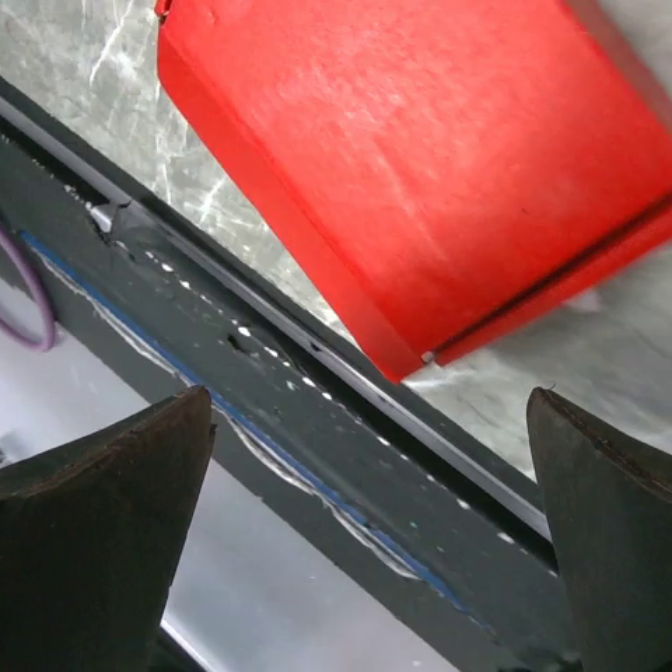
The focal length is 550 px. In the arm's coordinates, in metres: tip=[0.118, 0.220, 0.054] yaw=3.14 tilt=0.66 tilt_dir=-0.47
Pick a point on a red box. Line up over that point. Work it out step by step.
Red box: at (457, 161)
Spot straight below the gripper: (405, 367)
Offset right in the image ≈ 0.012 m
Offset up in the image ≈ 0.061 m
Image right, in the arm's axes = (cos(yaw), sin(yaw)) = (cos(3.14), sin(3.14)) = (-1.000, 0.002)
Image up, in the arm's axes = (-sin(yaw), cos(yaw)) = (-0.002, -1.000)
Move = offset right · image right + offset up · image up = 0.012 · (-1.000, 0.002) + 0.061 · (-0.002, -1.000) = (-0.012, -0.061) m
Goal = tip + move = (0.118, 0.220) + (-0.012, -0.061) = (0.106, 0.159) m
Distance to move = √((-0.012)² + (-0.061)²) = 0.062 m
Lined up before the move (within 0.02 m)? 0.062 ≥ 0.02, so no
